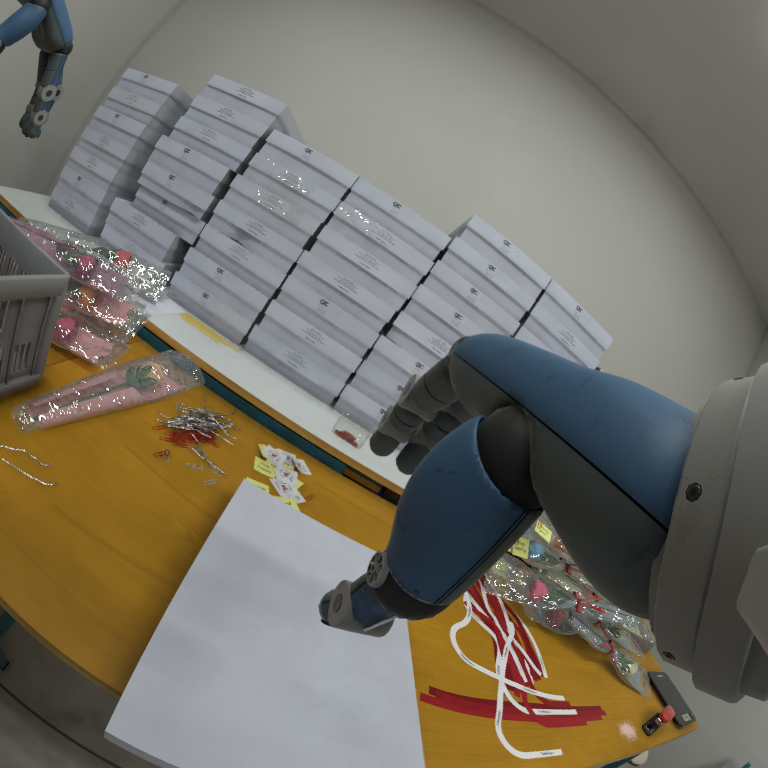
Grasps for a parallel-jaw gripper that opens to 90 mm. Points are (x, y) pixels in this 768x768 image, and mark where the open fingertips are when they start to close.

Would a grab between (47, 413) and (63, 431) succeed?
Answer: No

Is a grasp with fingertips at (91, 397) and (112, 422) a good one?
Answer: Yes

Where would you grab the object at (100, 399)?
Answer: [[82, 398], [104, 425]]

